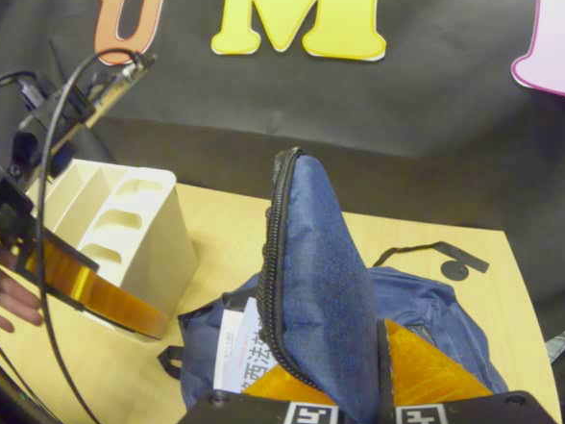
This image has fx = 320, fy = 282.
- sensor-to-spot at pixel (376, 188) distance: 66 cm
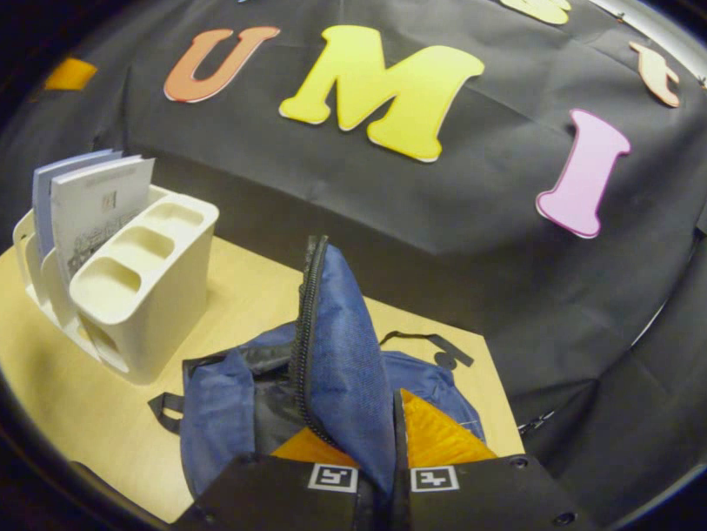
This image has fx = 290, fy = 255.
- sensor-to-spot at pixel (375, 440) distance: 8 cm
